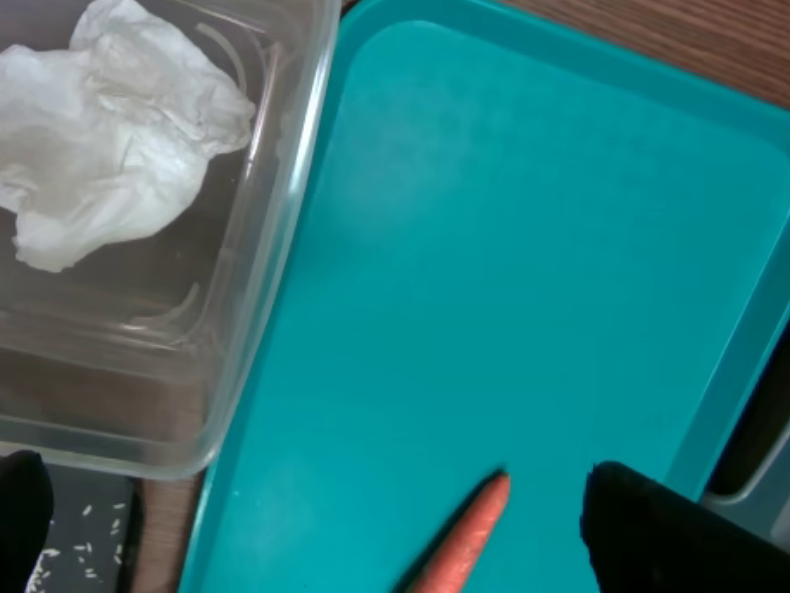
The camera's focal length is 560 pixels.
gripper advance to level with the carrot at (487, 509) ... 166 millimetres
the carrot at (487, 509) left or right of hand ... Right
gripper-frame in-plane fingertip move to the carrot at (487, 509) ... 99 millimetres to the right / 191 millimetres down
